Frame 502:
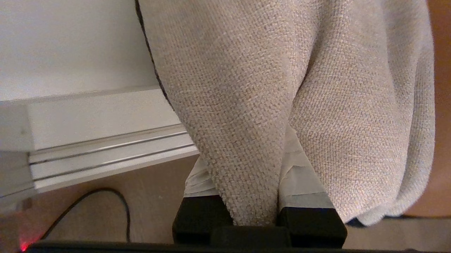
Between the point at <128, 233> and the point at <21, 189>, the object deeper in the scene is the point at <128, 233>.
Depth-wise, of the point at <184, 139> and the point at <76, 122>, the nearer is the point at <76, 122>.
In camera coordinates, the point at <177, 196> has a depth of 73.0 centimeters.
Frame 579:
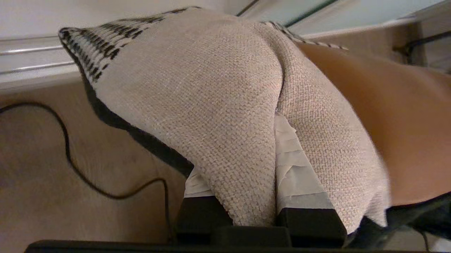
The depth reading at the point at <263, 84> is 10.9 centimeters.
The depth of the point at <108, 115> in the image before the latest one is 62.5 centimeters.
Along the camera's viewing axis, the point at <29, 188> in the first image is 53.0 centimeters out.
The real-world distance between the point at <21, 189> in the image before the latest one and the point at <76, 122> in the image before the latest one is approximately 18.7 centimeters.
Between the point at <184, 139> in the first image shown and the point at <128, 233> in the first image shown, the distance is 31.1 centimeters.
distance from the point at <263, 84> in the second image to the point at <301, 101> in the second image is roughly 2.2 centimeters
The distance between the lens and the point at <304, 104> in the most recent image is 11.6 centimeters.
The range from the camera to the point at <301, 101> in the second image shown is 11.6 centimeters.
